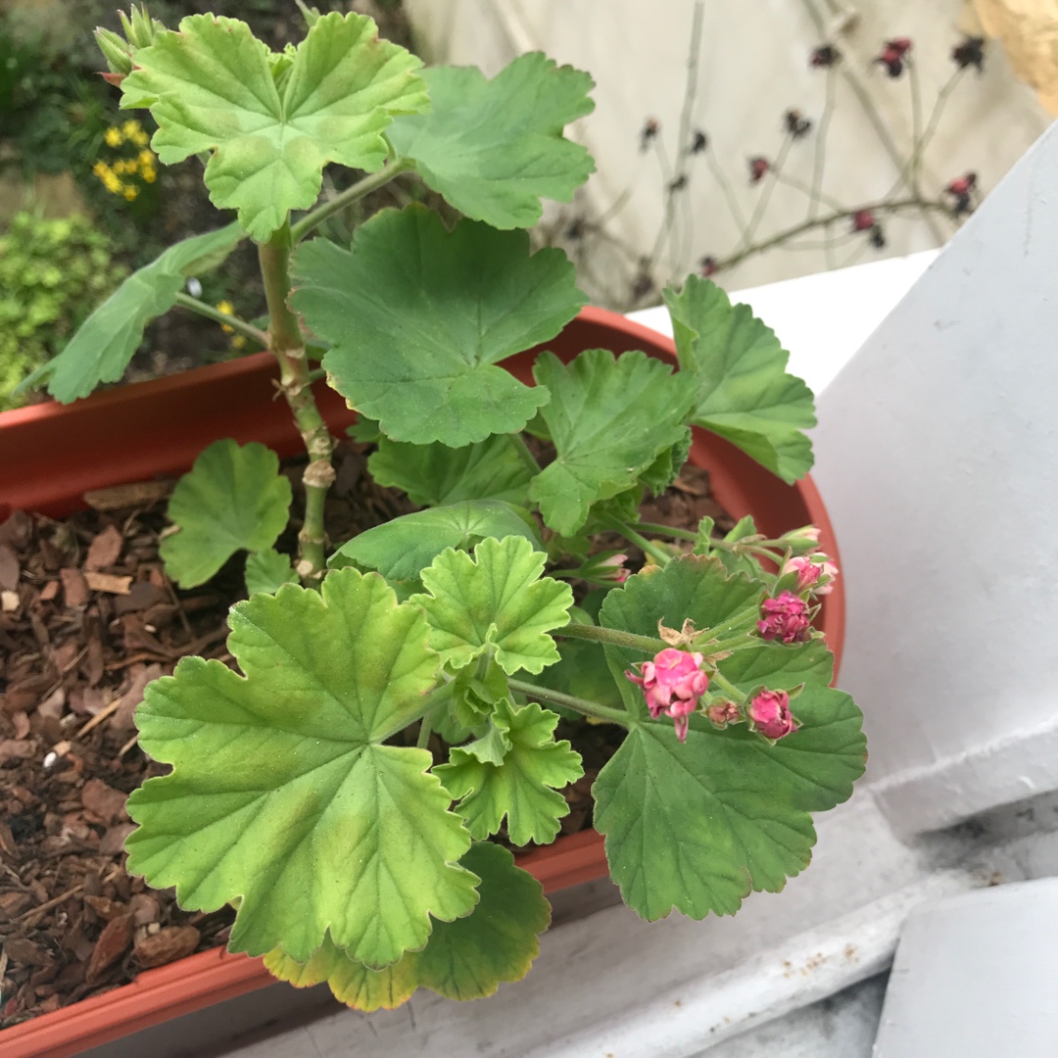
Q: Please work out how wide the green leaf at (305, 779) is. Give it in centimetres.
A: 9.1 centimetres
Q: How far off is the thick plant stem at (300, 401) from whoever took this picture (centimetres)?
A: 45.7 centimetres
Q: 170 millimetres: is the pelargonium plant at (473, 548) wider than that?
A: yes
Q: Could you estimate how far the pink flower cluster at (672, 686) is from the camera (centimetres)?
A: 33.1 centimetres
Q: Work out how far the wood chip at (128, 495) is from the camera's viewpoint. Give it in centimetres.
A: 51.2 centimetres
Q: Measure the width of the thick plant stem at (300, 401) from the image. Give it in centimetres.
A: 0.9 centimetres
